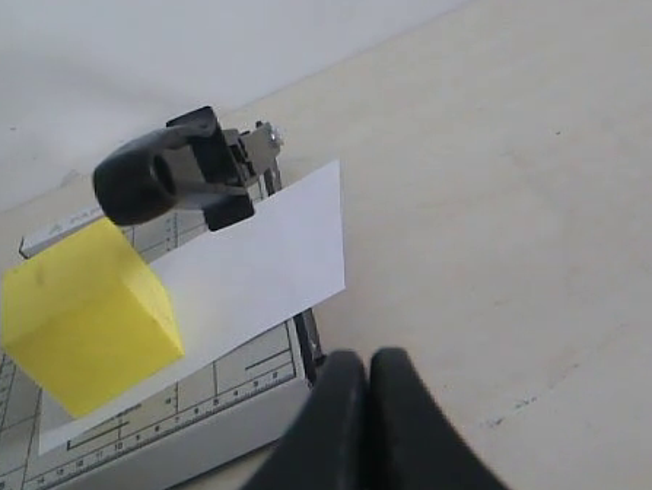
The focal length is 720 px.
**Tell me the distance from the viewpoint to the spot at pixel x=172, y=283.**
approximately 42.0 centimeters

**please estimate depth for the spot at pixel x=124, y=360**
approximately 35.9 centimeters

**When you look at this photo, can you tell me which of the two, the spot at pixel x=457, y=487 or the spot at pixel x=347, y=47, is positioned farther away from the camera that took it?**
the spot at pixel x=347, y=47

